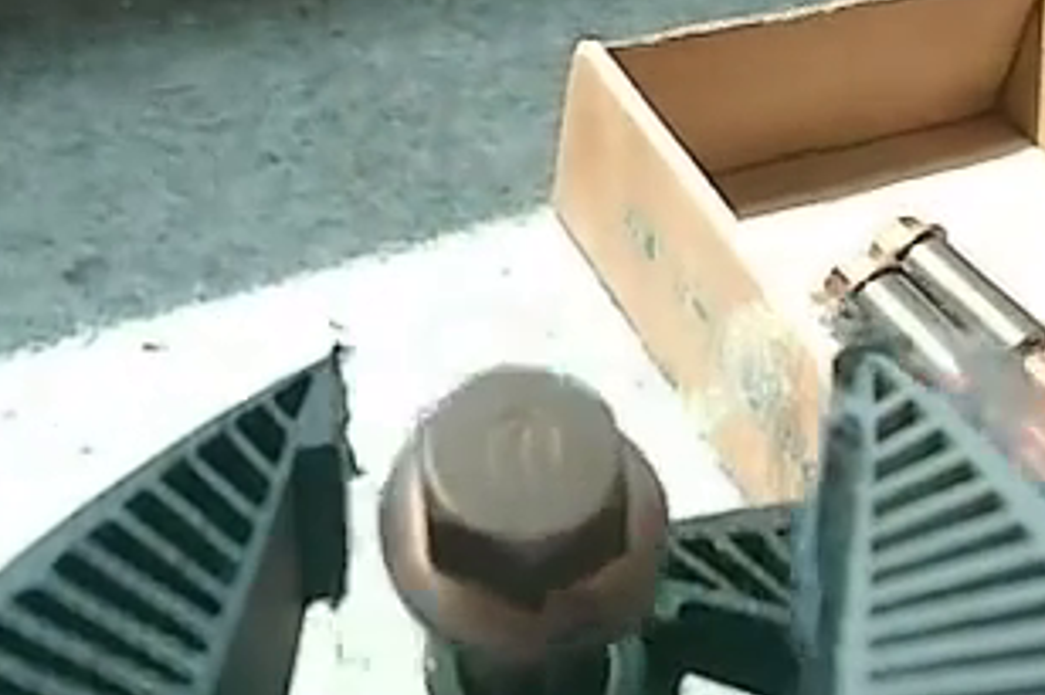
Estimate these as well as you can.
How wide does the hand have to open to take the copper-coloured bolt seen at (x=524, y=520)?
1.9 centimeters

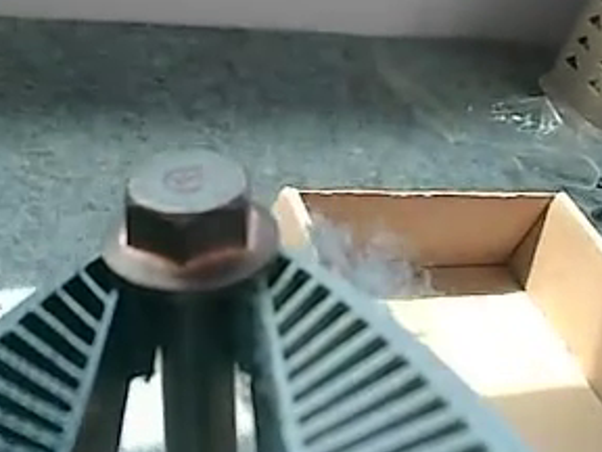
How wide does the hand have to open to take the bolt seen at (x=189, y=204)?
1.5 centimeters

